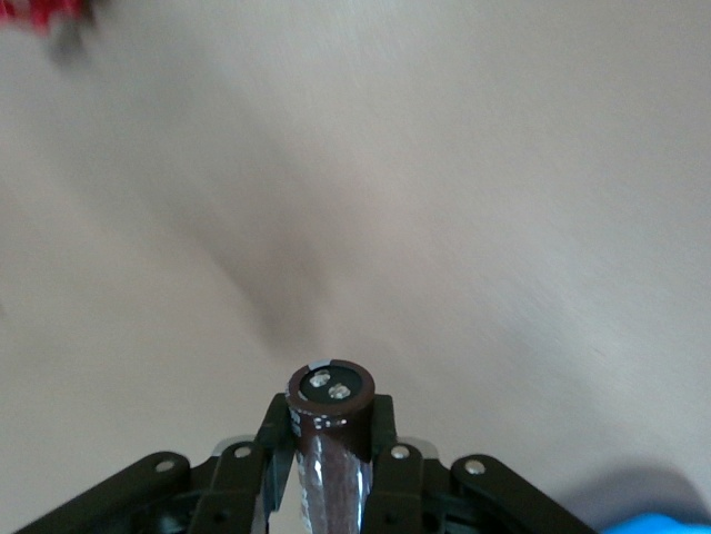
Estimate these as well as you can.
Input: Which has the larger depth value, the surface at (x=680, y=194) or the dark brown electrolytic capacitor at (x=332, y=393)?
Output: the surface at (x=680, y=194)
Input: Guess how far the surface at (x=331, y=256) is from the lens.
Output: roughly 22.0 cm
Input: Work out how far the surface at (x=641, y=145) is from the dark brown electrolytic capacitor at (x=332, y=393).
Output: roughly 17.5 cm
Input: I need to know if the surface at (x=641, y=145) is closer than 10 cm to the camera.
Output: no
